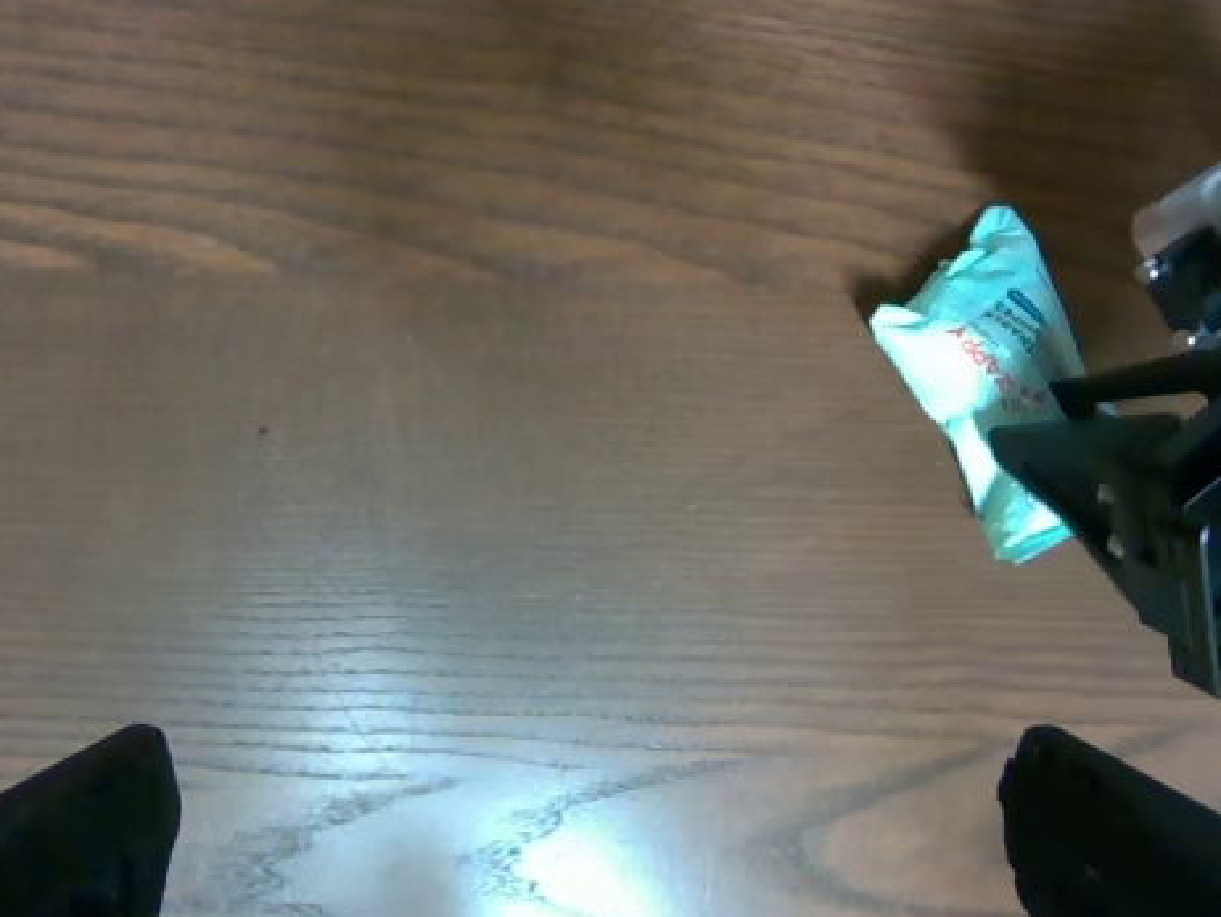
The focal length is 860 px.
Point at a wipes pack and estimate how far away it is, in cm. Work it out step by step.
Position in the image: (987, 368)
Edge pixels: (937, 424), (1078, 346)
Span in the image = sqrt((1078 - 937)**2 + (424 - 346)**2) = 161 px
Actual span ~ 6.1 cm
Distance from the camera = focal length * actual span / span in the image = 860 * 6.1 / 161 = 32.6 cm
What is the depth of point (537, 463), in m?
0.315
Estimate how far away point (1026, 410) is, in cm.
31.1
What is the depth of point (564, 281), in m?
0.312
